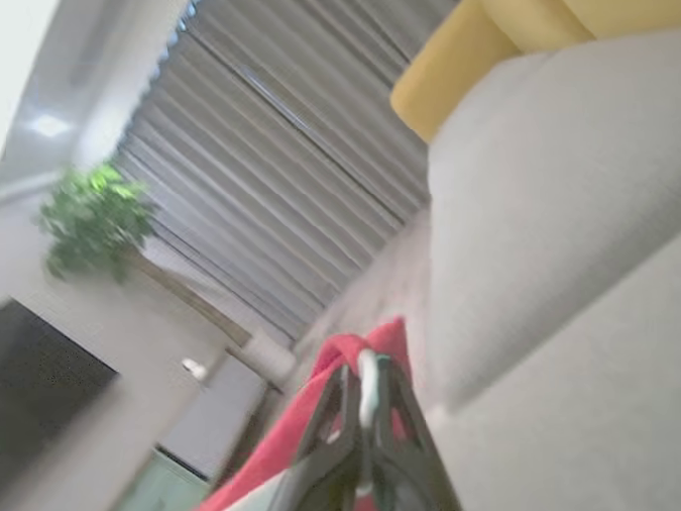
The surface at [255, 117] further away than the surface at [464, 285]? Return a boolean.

True

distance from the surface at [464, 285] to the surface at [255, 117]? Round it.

Around 3.4 m.

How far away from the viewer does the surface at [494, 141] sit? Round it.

1.2 m.

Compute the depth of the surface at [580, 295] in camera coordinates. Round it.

Estimated at 0.5 m.

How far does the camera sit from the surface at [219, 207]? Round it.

Its depth is about 4.1 m.

